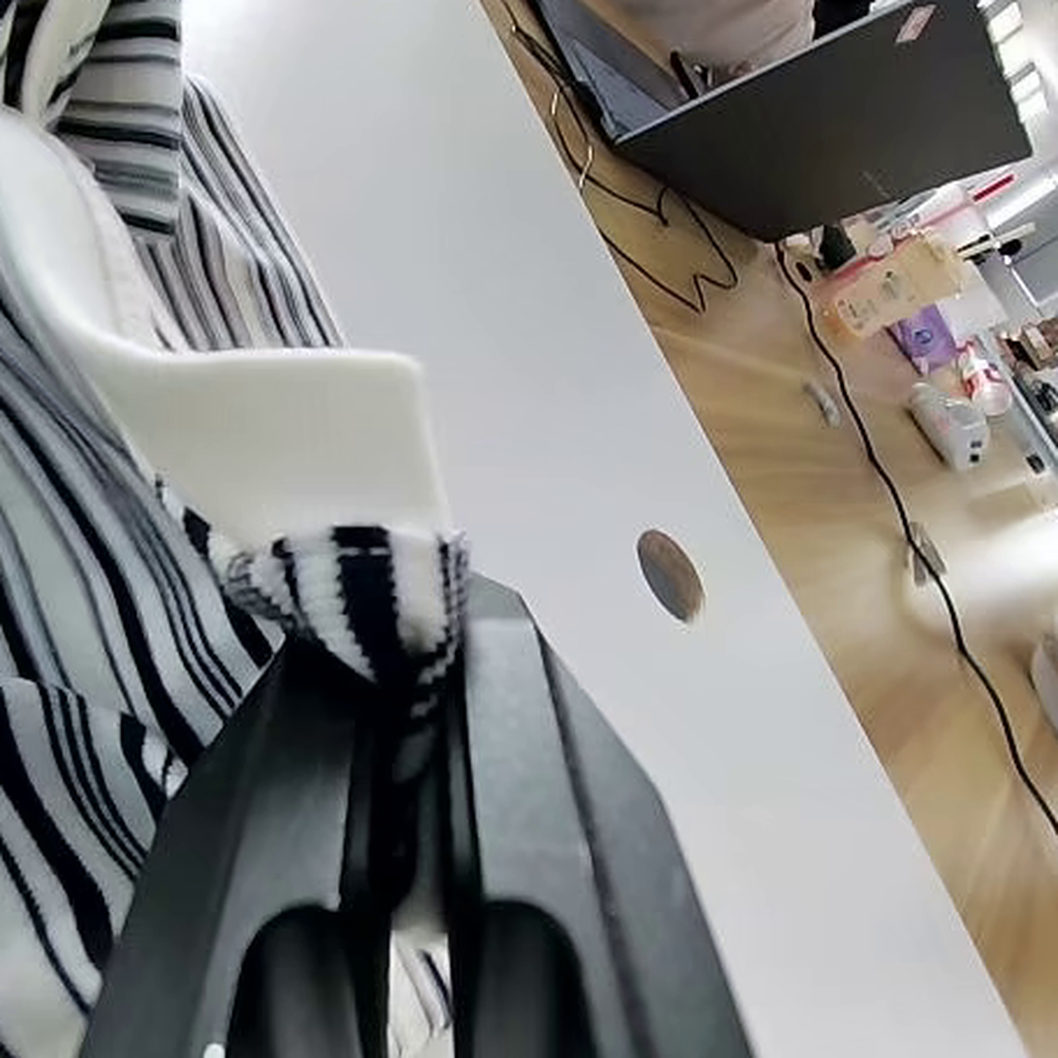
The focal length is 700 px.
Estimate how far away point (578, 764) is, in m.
0.062
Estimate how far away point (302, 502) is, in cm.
6.7
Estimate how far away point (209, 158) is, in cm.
24.5
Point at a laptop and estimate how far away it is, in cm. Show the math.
Position in the image: (896, 107)
Endpoints: (576, 92), (1016, 115)
Size in the image = √((1016 − 576)² + (115 − 92)²) = 441 px
Actual size ≈ 35.3 cm
Depth = focal length × actual size ÷ size in the image = 700 × 35.3 ÷ 441 = 56.0 cm
